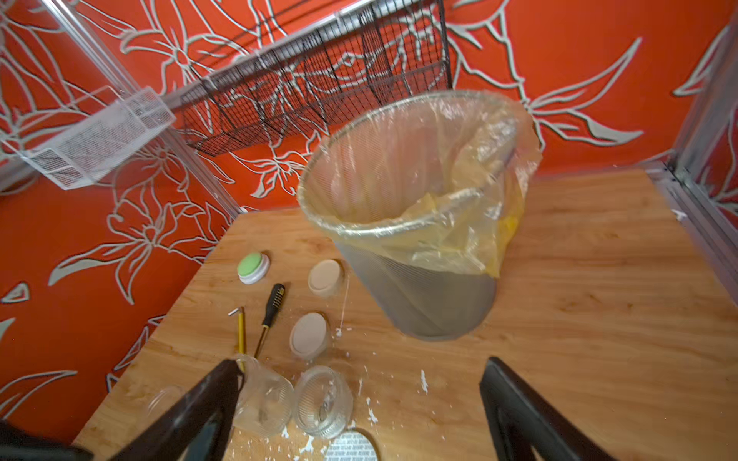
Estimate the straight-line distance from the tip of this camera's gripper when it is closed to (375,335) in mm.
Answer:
400

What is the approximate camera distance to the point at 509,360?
37.1 cm

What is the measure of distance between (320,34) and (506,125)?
1.314ft

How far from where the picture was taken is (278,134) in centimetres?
71.1

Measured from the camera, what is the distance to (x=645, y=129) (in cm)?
47.9

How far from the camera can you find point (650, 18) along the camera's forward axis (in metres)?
0.39

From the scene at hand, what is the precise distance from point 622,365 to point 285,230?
0.76 meters

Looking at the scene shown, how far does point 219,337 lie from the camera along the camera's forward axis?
0.60 m

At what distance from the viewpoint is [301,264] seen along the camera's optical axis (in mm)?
670

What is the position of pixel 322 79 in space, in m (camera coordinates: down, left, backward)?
(-0.299, 0.086, -0.571)

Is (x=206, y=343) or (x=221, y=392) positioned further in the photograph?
(x=206, y=343)

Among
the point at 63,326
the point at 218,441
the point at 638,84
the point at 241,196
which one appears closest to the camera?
the point at 218,441

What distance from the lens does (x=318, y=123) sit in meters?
0.65

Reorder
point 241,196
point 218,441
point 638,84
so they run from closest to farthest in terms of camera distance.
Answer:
point 218,441
point 638,84
point 241,196

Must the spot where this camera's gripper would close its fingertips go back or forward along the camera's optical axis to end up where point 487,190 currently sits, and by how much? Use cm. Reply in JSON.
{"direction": "forward", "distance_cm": 12.2}

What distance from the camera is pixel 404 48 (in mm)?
488

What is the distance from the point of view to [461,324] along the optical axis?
0.39 m

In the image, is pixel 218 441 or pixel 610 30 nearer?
pixel 218 441

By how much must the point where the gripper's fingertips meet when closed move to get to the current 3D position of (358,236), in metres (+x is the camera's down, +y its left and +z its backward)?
(-0.041, 0.003, -0.145)

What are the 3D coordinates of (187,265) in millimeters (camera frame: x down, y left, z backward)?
(123, 568, -845)

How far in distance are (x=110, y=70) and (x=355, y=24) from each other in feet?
2.27

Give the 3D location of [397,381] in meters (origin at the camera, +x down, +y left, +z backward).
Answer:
(0.230, -0.057, -0.407)

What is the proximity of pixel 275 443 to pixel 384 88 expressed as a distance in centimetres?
63.8

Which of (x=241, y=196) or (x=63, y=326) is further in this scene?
(x=241, y=196)

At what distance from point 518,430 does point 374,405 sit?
0.37 metres

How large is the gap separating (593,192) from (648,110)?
0.15m

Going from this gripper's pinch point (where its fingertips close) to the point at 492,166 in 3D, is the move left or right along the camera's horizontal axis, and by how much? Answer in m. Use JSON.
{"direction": "right", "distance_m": 0.116}
